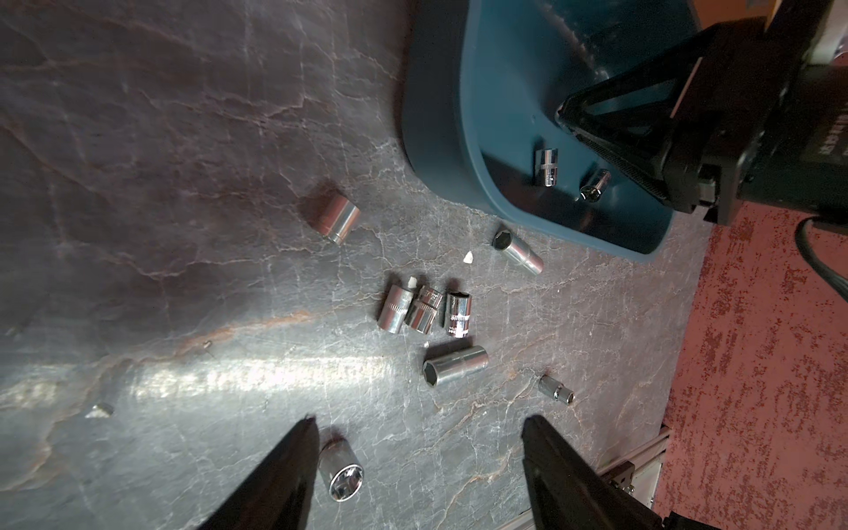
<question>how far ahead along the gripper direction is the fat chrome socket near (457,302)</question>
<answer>3.9 inches</answer>
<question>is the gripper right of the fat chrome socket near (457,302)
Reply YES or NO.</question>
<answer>NO</answer>
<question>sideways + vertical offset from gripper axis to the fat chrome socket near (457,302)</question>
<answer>right 1.0 inches, then down 0.8 inches</answer>
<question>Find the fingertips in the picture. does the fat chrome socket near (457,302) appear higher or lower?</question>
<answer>higher</answer>
